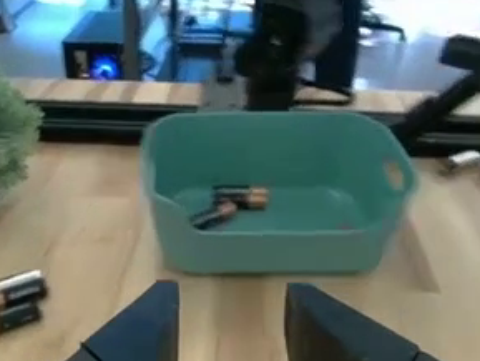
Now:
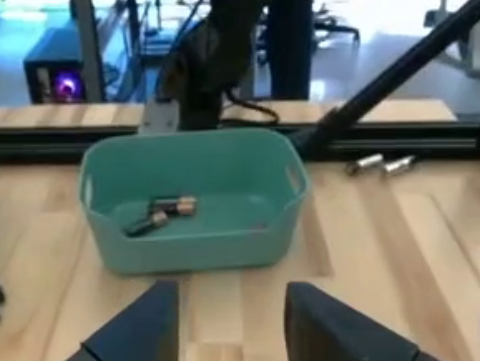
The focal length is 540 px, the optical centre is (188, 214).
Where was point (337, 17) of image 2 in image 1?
[383, 15]
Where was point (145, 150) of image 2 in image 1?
[215, 129]
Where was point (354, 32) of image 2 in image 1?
[399, 31]
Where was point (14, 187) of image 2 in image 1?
[57, 166]
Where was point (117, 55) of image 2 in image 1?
[155, 43]
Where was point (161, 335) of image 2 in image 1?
on the gripper
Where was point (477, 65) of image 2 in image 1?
out of view
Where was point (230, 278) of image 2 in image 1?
hidden
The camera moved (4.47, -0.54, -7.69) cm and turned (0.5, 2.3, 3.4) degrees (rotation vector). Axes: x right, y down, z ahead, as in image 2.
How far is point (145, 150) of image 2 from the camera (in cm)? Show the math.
Same point in image 1: (215, 129)
Lens distortion: small
Corrected for the turn = (215, 129) rotated by (-0.5, -2.3, -3.4) degrees = (188, 133)
Disparity in x = 188 - 145 = 43 px
Pixels from centre = 188 - 188 = 0 px
Depth = (focal length · move right - pixels from centre · move ahead) / disparity = (540 · 4.47 - 0 · (-7.69)) / 43 = (2413.8 - 0) / 43 = 2413.8 / 43 = 56.1 cm
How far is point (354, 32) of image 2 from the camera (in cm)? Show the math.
Same point in image 1: (399, 31)
Lens distortion: small
Corrected for the turn = (399, 31) rotated by (-0.5, -2.3, -3.4) degrees = (363, 27)
Disparity in x = 363 - 354 = 9 px, too small to triangulate
Estimated depth ≈ 355.4 cm
